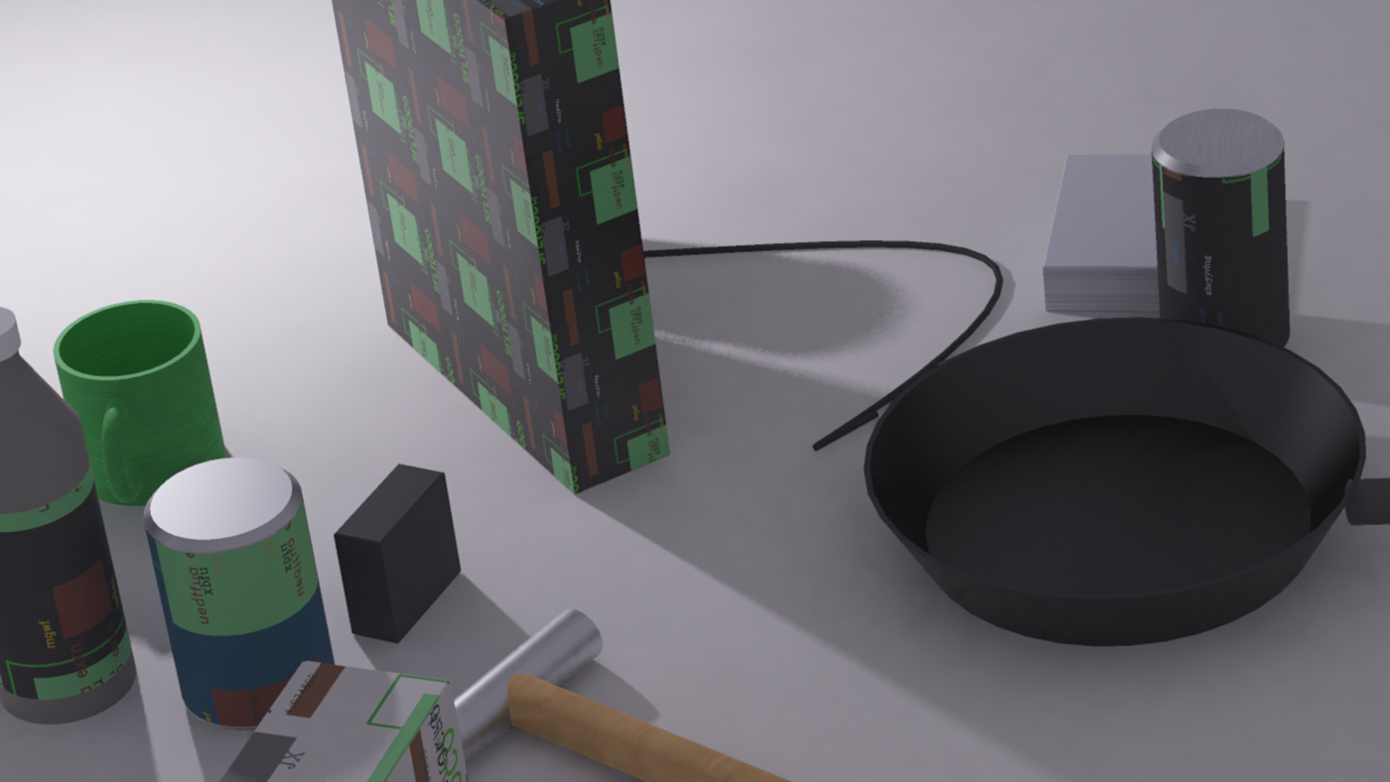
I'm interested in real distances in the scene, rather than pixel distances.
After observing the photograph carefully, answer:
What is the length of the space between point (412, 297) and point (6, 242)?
301mm

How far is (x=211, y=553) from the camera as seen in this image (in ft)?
6.090

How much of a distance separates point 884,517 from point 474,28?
0.996 feet

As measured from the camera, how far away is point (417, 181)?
82.13 inches

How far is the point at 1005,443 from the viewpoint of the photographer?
2.044 metres

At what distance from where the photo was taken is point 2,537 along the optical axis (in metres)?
1.878

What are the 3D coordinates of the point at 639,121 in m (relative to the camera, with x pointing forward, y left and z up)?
(2.370, 0.032, 0.157)

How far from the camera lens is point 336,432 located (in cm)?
212.5

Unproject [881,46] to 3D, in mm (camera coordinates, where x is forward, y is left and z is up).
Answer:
(2416, -110, 204)

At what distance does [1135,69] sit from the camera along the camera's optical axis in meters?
2.359

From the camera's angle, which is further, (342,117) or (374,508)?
(342,117)

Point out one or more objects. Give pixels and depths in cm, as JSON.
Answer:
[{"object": "box", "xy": [397, 553], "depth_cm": 194.5}]

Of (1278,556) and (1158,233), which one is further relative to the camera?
(1158,233)

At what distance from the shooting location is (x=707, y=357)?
2148mm

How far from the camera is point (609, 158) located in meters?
1.972

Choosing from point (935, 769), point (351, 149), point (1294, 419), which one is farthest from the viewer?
point (351, 149)

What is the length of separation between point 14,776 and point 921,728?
42.4 centimetres

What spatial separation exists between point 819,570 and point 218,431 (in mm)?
338
